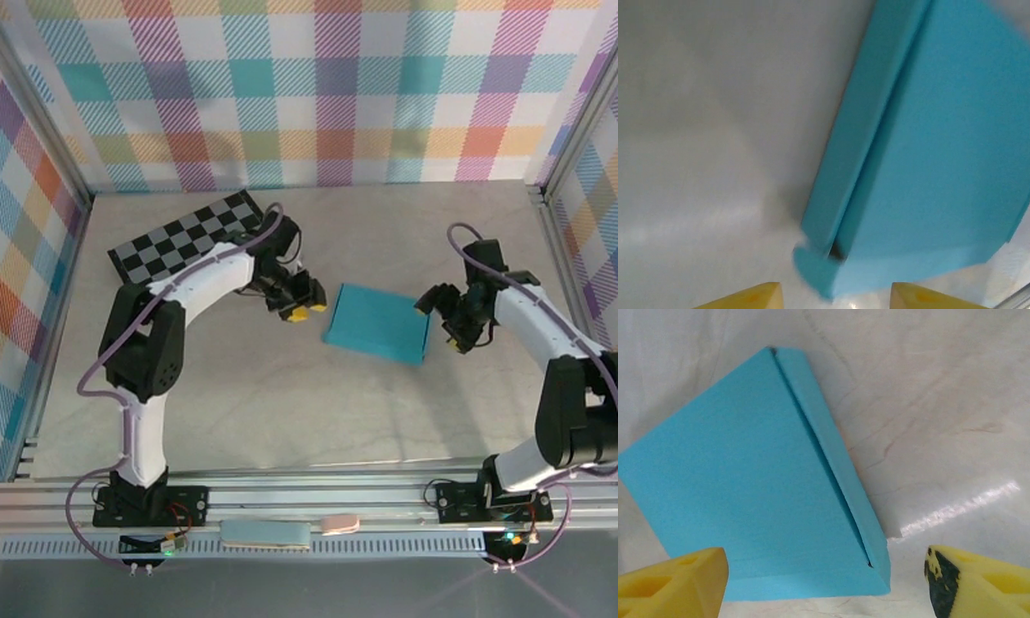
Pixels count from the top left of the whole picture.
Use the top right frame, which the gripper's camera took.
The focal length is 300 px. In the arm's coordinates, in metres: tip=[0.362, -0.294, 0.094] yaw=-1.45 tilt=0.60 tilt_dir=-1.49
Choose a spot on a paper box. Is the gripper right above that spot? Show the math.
Paper box: pixel (947, 145)
Spot straight below the gripper: (752, 202)
Gap right in the picture ≈ 0.093 m
Gap up in the picture ≈ 0.021 m
Picture right, in the arm's axes = (cos(yaw), sin(yaw)) = (cos(-1.45), sin(-1.45)) = (0.121, -0.993)
Picture up, in the arm's axes = (-sin(yaw), cos(yaw)) = (0.993, 0.121)
Move = gap right × picture right + gap up × picture up = 0.093 × (0.121, -0.993) + 0.021 × (0.993, 0.121) = (0.032, -0.090) m
Goal = tip + move = (0.362, -0.294) + (0.032, -0.090) = (0.394, -0.384) m
Length of the move = √(0.032² + (-0.090)²) = 0.096 m
Lined up (within 0.02 m)? 0.096 ≥ 0.02, so no
